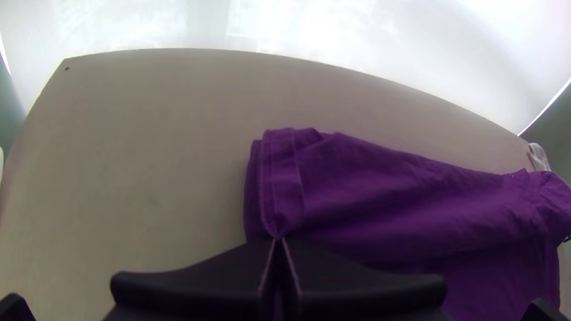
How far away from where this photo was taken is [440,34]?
14.71 inches

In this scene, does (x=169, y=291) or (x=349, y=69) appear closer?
(x=169, y=291)

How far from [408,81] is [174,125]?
401 mm

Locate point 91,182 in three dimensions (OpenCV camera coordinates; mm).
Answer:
(-149, 15, 142)

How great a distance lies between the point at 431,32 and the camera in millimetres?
369

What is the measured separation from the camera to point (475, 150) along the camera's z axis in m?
0.313

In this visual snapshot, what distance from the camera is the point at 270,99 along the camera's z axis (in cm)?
23.4

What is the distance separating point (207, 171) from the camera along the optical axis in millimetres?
175

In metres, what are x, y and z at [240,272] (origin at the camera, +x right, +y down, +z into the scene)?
(-0.011, 0.028, 0.055)

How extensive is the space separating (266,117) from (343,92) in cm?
11.0

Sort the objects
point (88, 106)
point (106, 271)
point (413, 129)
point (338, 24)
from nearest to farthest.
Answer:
point (106, 271)
point (88, 106)
point (413, 129)
point (338, 24)

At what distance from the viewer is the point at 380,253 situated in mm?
149

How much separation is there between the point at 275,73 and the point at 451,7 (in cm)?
43.6

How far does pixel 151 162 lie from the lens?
166 mm

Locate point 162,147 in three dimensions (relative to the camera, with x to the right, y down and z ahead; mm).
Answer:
(-97, -12, 175)

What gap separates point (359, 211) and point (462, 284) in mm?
141

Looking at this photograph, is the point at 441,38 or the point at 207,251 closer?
the point at 207,251

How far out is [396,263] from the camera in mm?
152

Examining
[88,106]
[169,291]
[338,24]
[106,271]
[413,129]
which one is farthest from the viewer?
[338,24]

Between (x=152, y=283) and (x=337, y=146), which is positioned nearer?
(x=152, y=283)

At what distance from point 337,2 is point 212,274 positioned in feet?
1.318

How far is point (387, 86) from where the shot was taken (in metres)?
0.315

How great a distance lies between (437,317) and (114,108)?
0.256 metres
